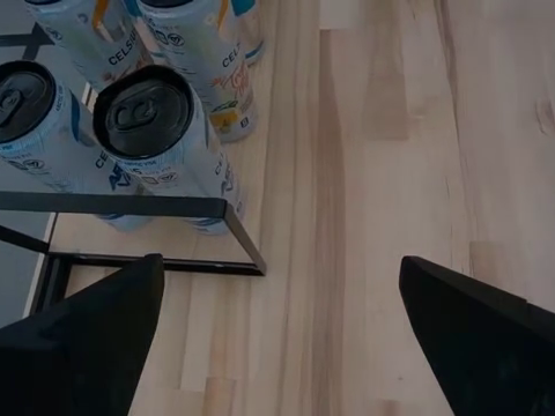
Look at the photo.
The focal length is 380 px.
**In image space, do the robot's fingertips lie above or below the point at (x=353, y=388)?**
above

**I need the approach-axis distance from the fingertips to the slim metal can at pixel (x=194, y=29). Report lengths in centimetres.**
15.5

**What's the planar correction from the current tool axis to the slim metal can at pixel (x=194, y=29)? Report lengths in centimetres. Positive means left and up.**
+5.0, +8.3

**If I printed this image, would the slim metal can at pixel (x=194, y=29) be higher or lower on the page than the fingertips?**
higher

